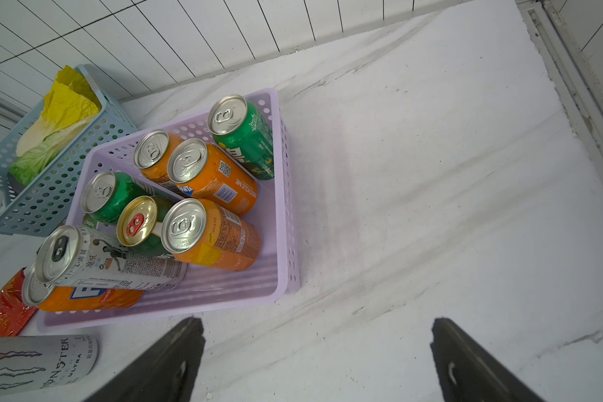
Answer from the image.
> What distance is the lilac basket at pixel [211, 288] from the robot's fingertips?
The gap is 11.6 inches.
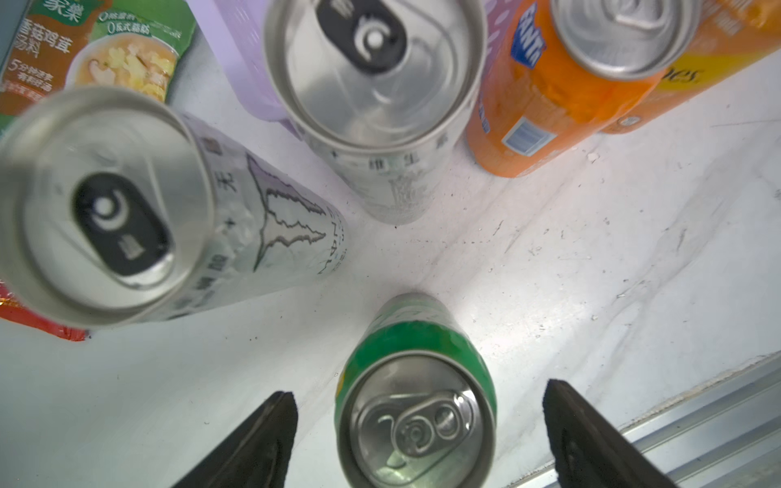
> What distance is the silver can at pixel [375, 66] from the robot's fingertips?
The gap is 3.8 inches.
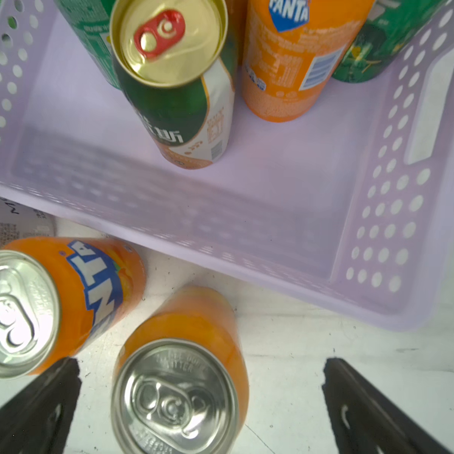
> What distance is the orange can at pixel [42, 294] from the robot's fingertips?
The gap is 3.1 inches.
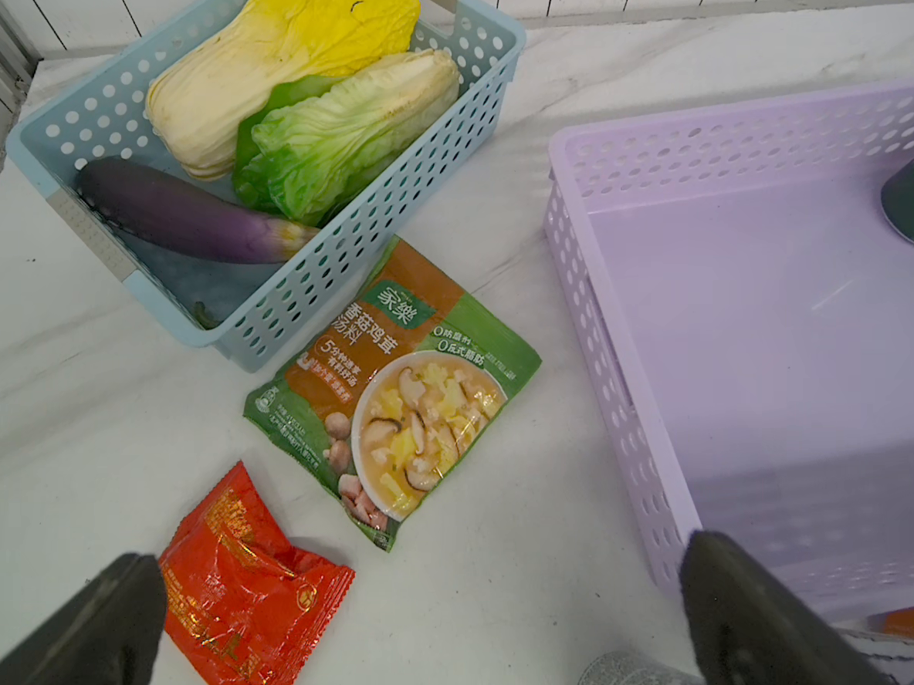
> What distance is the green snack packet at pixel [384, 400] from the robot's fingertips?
The gap is 8.9 inches.
